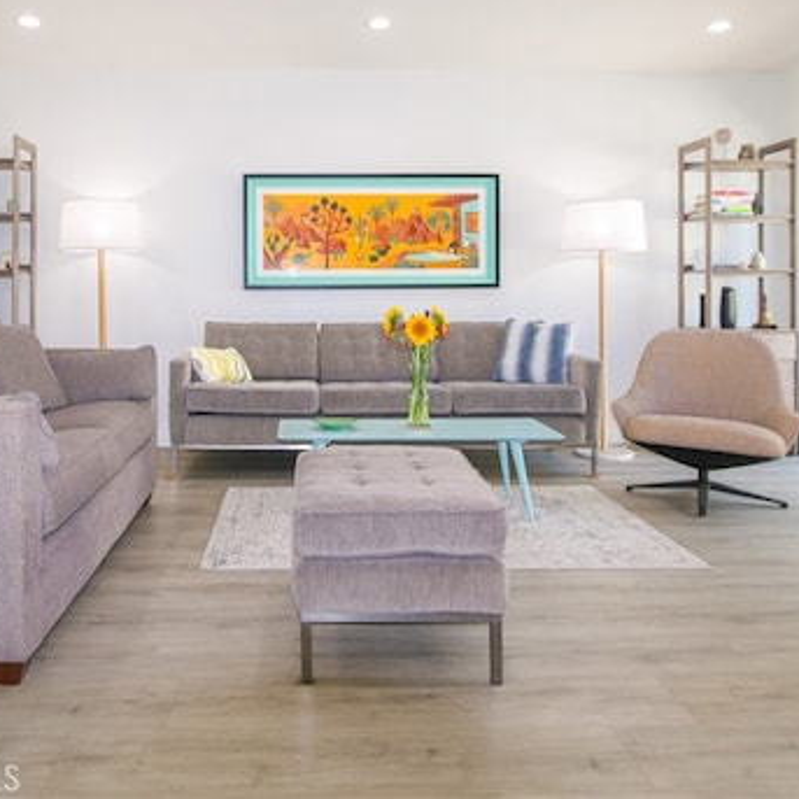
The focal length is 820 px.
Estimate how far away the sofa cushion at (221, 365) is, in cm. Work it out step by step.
Edge pixels: (190, 365), (249, 367)
Actual size ≈ 33.9 cm
Apparent size = √((249 − 190)² + (367 − 365)²) = 59 px
Depth = focal length × actual size ÷ apparent size = 820 × 33.9 ÷ 59 = 471.2 cm
